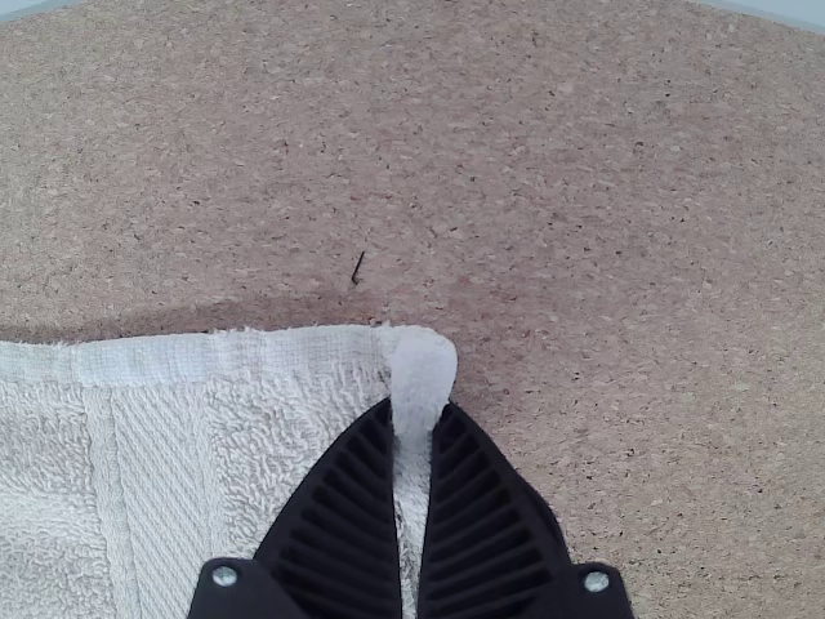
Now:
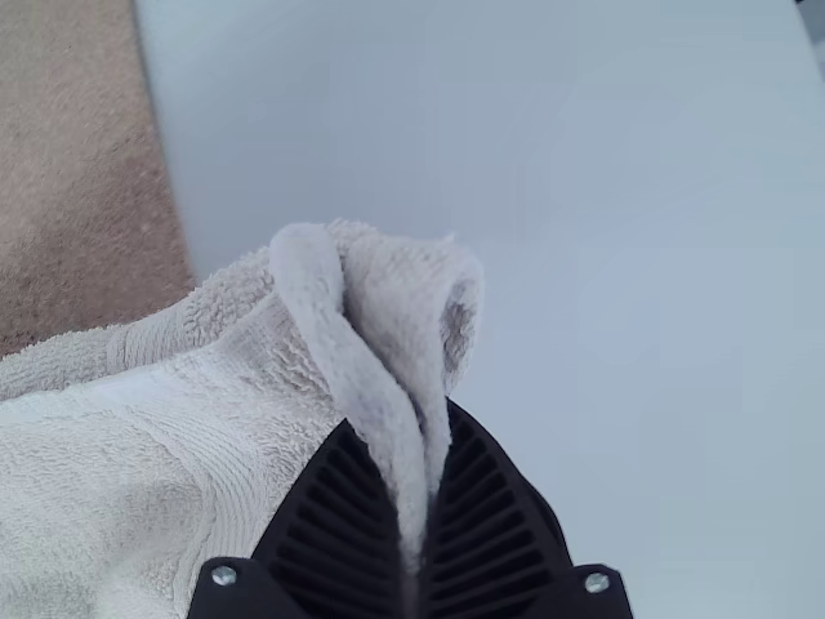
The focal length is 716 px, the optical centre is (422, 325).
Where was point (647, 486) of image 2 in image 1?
out of view
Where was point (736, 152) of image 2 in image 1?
out of view
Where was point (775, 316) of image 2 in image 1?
out of view
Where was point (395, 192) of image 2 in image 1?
out of view
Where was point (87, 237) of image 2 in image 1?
out of view
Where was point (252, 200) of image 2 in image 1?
out of view
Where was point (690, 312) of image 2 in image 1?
out of view
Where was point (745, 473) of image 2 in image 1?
out of view
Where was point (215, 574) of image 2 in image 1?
on the gripper
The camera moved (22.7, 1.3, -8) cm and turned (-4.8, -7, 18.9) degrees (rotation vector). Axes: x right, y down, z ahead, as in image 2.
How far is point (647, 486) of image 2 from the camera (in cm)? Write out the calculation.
Same point in image 1: out of view, so can't triangulate
Depth ≈ 18.1 cm
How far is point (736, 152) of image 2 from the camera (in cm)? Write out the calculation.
Same point in image 1: out of view, so can't triangulate
Depth ≈ 16.6 cm
